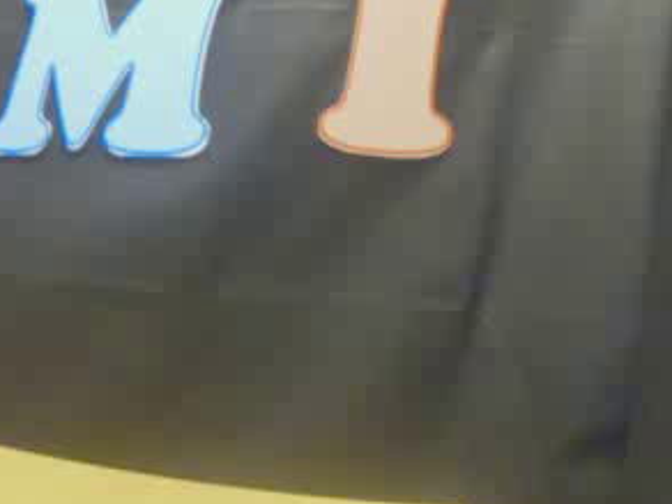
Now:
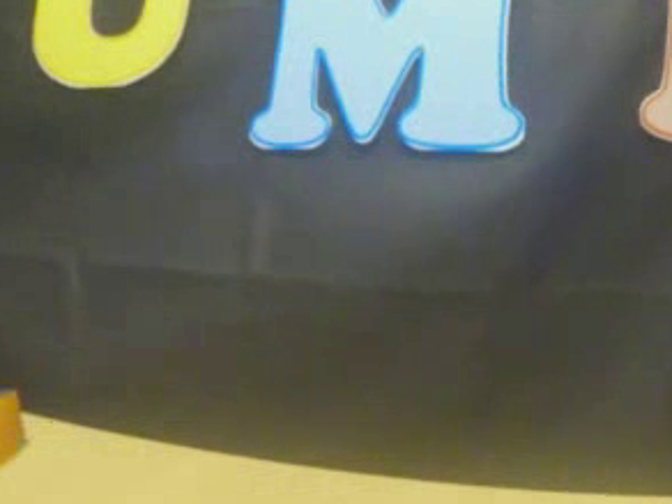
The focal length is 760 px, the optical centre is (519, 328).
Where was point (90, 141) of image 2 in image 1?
out of view
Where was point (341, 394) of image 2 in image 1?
[40, 398]
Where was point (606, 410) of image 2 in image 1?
[287, 420]
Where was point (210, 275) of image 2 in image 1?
out of view
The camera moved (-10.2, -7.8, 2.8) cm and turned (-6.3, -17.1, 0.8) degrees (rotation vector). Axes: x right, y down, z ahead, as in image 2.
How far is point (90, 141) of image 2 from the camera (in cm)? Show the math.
Match in image 1: out of view, so can't triangulate
Depth ≈ 80.9 cm
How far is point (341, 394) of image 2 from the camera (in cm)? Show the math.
Match in image 1: (40, 398)
Lens distortion: too large to triangulate
Depth ≈ 85.4 cm
